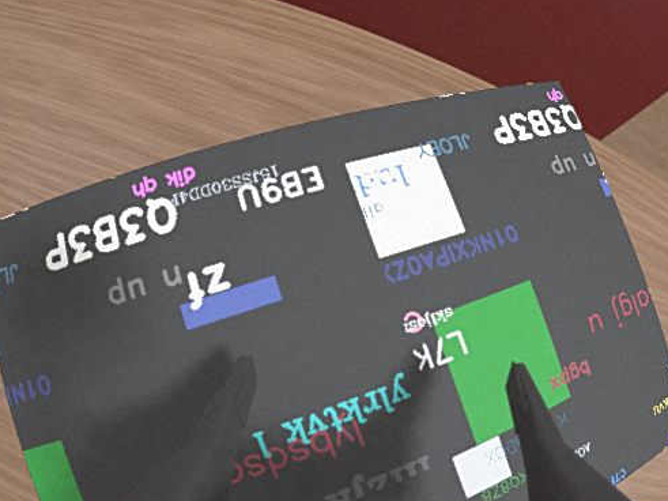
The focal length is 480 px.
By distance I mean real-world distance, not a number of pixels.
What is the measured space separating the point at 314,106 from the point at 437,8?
471 millimetres

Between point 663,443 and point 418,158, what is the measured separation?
160 mm

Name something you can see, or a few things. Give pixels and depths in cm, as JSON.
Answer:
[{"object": "box", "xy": [342, 330], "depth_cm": 15.3}]

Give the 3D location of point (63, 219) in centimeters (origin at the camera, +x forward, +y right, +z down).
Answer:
(15.0, -9.6, -1.2)

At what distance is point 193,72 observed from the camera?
0.793 ft

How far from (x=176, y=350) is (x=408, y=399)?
77mm

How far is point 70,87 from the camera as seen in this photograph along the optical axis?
0.757ft

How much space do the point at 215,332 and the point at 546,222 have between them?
0.425 feet

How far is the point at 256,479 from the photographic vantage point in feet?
0.450

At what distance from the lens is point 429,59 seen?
10.41 inches

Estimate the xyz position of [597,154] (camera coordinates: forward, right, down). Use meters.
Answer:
(0.266, 0.166, -0.063)

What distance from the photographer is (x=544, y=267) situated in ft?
0.554

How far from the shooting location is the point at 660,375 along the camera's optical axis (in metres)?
0.164

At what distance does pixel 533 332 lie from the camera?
16.2 centimetres

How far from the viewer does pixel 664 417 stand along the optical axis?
160 mm
